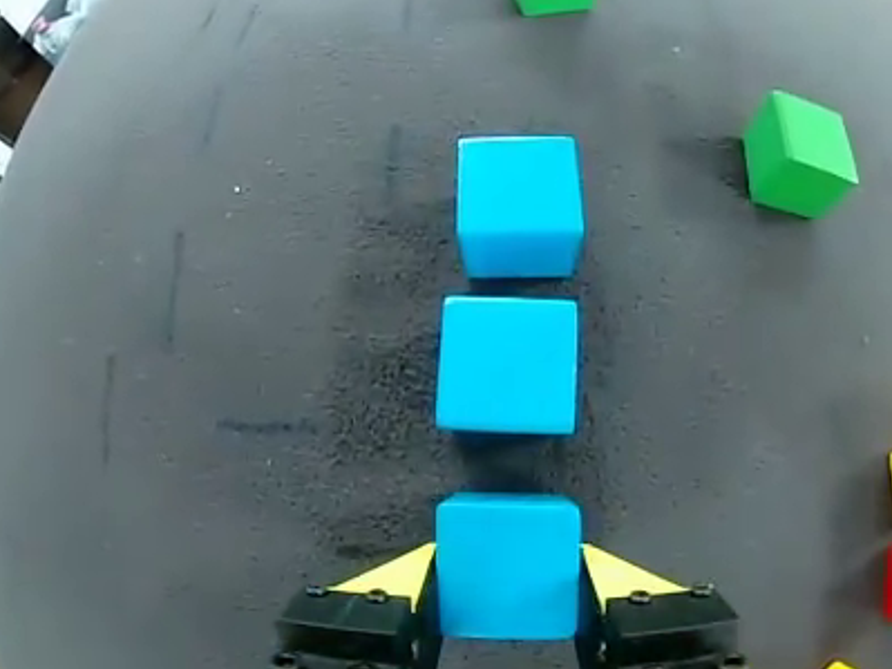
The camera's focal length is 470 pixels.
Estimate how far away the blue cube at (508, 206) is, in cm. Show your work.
True size ~ 3.0 cm
Edge pixels: (459, 206), (582, 206)
Apparent size = 582 - 459 = 123 px
Depth = focal length * true size / apparent size = 470 * 3.0 / 123 = 11.5 cm
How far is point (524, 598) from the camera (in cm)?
9.1
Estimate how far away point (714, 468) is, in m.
0.129
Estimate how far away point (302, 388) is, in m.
0.132
